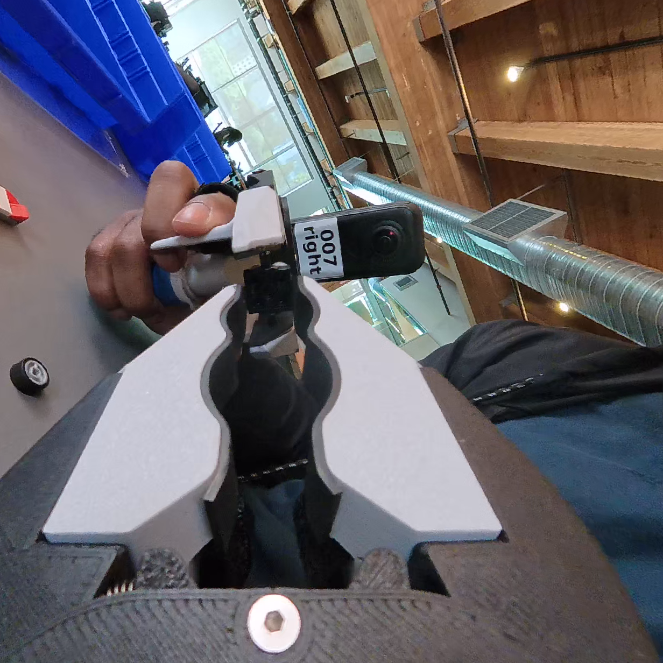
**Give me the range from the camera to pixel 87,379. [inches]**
about 8.2 in

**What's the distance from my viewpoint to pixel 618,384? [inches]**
about 14.0 in

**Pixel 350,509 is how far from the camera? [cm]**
about 7.0 cm

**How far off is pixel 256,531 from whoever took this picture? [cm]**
about 30.6 cm

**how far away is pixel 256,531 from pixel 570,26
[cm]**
about 421.9 cm

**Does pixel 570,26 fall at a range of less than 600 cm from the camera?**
yep

